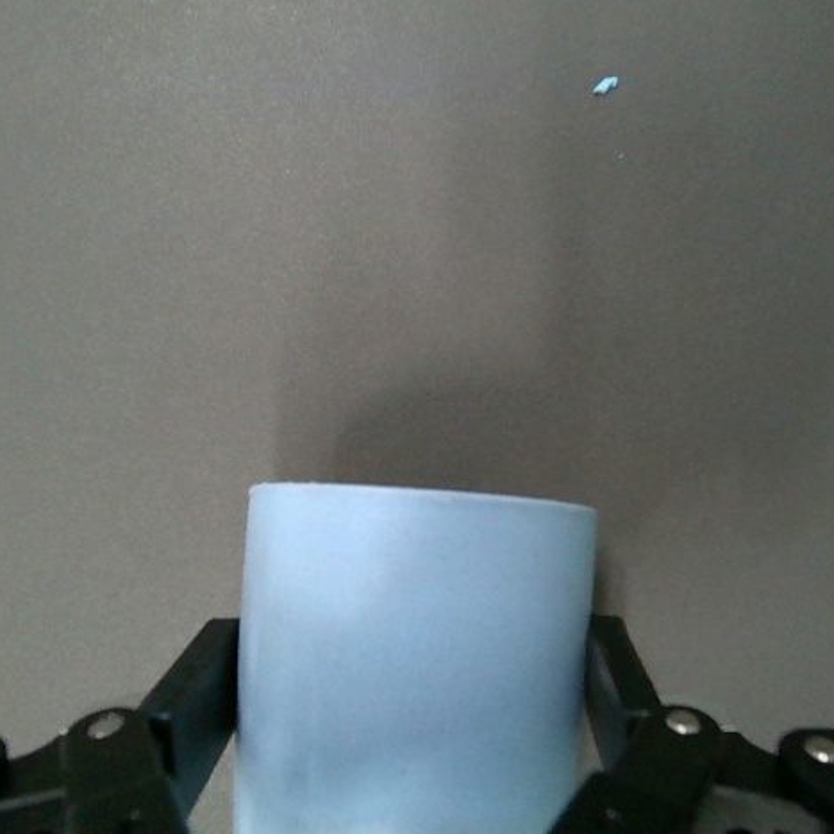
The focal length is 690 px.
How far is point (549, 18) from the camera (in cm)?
20.1
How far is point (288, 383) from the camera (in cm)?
19.6
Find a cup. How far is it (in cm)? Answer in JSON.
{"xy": [415, 624], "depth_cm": 12.2}
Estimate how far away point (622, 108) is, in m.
0.199
